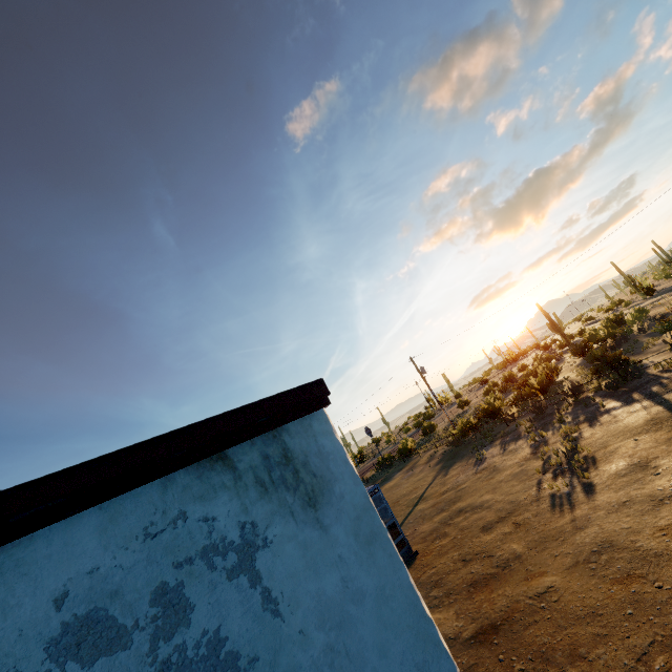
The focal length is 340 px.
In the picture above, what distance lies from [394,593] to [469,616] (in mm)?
6926

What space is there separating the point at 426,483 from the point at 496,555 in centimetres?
1258

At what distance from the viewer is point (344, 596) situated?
243cm

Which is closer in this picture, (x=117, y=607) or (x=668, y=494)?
(x=117, y=607)

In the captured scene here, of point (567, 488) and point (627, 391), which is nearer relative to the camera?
point (567, 488)

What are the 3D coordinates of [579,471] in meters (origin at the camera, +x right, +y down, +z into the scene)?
(8.29, 4.63, 11.45)

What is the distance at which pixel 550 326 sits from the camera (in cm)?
5025

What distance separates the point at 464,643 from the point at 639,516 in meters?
4.86

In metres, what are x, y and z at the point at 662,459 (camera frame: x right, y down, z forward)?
(9.13, 3.46, 9.41)

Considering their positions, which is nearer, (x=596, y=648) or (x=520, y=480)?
(x=596, y=648)

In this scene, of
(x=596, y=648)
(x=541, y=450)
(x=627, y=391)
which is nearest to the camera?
(x=596, y=648)

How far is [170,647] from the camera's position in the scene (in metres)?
1.88

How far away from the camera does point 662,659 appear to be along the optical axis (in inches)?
179

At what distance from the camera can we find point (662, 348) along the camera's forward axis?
21.7m

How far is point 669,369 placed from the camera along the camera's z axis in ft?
55.2

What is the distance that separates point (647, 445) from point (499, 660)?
8.69 m

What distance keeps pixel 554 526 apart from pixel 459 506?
5.88 m

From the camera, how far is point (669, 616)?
5.05 metres

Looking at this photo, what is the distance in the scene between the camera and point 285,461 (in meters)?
2.74

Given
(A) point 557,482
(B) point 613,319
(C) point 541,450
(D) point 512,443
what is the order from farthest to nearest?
(B) point 613,319, (D) point 512,443, (C) point 541,450, (A) point 557,482

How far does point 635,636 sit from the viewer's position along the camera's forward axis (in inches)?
198

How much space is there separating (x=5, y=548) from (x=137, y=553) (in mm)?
630

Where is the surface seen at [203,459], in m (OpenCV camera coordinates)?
(-0.97, 0.90, 2.45)
